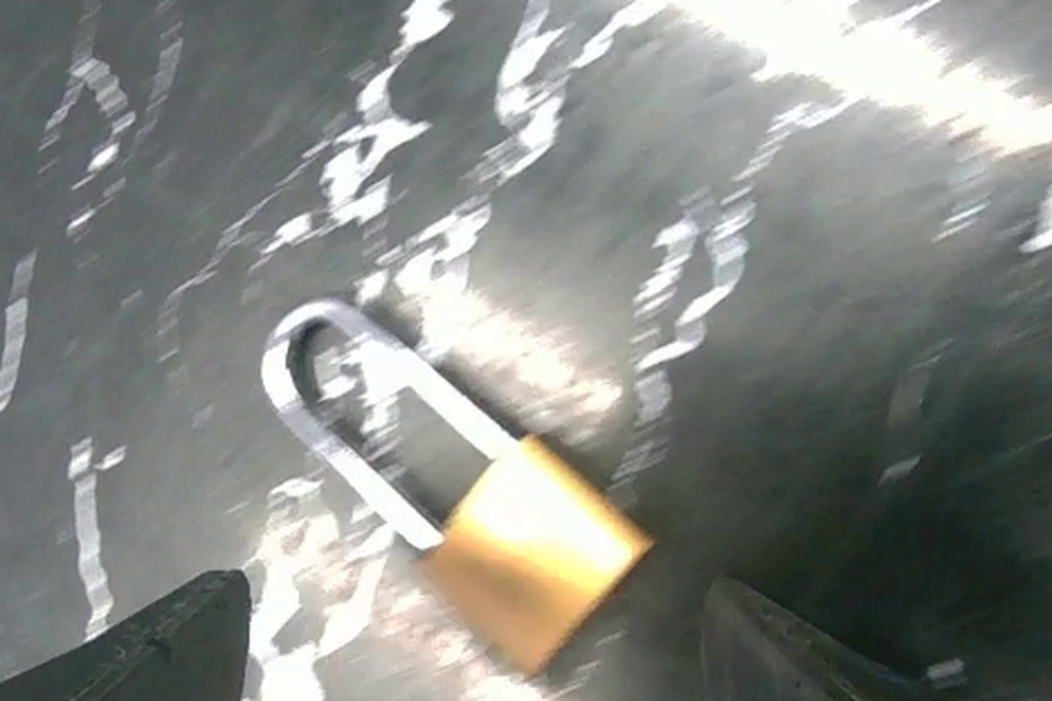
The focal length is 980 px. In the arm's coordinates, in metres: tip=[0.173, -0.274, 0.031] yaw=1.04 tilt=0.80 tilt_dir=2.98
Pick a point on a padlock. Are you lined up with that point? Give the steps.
Padlock: at (536, 547)
Where the gripper would land if lowered vertically: (483, 586)
Error right in the picture ≈ 0.008 m
Error up in the picture ≈ 0.007 m
Picture right, in the arm's axes = (cos(yaw), sin(yaw)) = (cos(1.04), sin(1.04)) = (0.506, 0.862)
Picture up, in the arm's axes = (-sin(yaw), cos(yaw)) = (-0.862, 0.506)
Move = error right · picture right + error up · picture up = 0.008 · (0.506, 0.862) + 0.007 · (-0.862, 0.506) = (-0.002, 0.010) m
Goal = tip + move = (0.173, -0.274) + (-0.002, 0.010) = (0.171, -0.264) m
Distance to move = √((-0.002)² + 0.010²) = 0.010 m
Lined up (within 0.02 m)? 0.010 < 0.02, so yes
